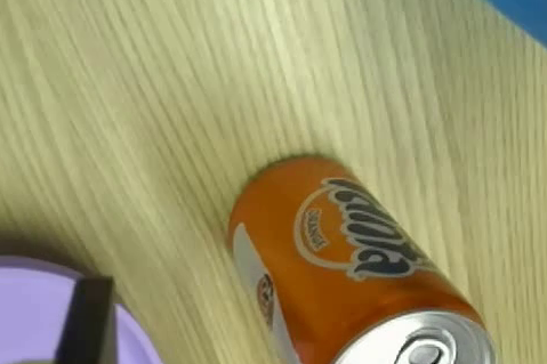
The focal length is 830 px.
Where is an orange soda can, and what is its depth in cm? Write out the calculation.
Pixel: (383, 342)
Endpoints: (276, 351), (433, 264)
Size in pixels = √((433 − 276)² + (351 − 264)²) = 179 px
Physical size ≈ 5.3 cm
Depth = focal length × physical size ÷ size in pixels = 830 × 5.3 ÷ 179 = 24.6 cm
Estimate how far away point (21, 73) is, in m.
0.28
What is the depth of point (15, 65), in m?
0.28
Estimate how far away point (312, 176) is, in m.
0.30
